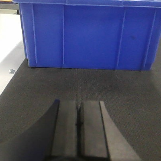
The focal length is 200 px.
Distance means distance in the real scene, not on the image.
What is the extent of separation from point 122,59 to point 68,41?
0.460 feet

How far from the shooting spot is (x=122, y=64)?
1.637ft

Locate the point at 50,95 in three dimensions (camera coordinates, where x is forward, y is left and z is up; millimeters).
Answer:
(389, 58, -29)

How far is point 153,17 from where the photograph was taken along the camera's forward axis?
17.32 inches

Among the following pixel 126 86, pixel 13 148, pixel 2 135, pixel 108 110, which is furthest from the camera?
pixel 126 86

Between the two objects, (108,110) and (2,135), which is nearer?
(2,135)

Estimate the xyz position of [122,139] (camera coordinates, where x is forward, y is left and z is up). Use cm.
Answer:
(8.5, -1.7, -2.5)

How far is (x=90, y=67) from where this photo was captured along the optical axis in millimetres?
503

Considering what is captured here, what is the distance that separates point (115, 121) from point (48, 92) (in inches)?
5.73

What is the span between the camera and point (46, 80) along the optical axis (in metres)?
0.441

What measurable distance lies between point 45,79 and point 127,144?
0.376 meters

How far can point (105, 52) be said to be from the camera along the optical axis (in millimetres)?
483

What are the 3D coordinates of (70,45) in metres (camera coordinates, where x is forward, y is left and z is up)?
(0.470, 0.023, 0.084)

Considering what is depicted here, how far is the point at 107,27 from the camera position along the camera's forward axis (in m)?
0.449

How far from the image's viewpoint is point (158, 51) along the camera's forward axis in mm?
656

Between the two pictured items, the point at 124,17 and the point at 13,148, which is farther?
the point at 124,17

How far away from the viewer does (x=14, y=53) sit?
2.092ft

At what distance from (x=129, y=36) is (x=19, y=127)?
31.2cm

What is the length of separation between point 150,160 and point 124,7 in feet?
1.008

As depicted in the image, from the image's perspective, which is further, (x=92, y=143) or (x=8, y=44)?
(x=8, y=44)

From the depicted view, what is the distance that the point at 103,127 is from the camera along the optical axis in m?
0.092

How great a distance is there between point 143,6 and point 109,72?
0.168 meters

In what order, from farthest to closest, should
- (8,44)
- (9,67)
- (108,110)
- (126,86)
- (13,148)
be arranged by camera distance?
1. (8,44)
2. (9,67)
3. (126,86)
4. (108,110)
5. (13,148)
